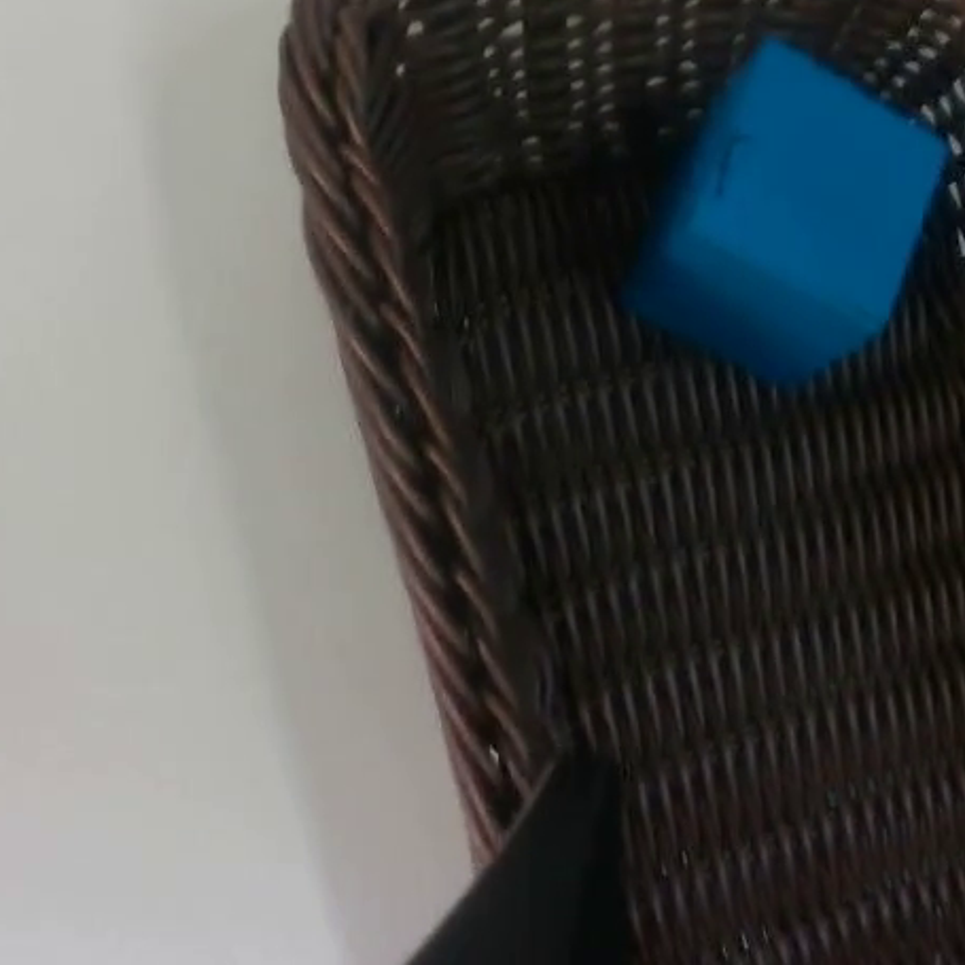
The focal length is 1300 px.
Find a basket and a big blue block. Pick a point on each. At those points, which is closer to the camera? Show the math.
Basket: pixel (917, 635), depth ≈ 33.4 cm
Big blue block: pixel (785, 234), depth ≈ 27.4 cm
Comparison: 27.4 < 33.4
Answer: big blue block
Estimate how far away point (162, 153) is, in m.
0.306
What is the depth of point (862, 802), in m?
0.322
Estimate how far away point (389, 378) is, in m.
0.242
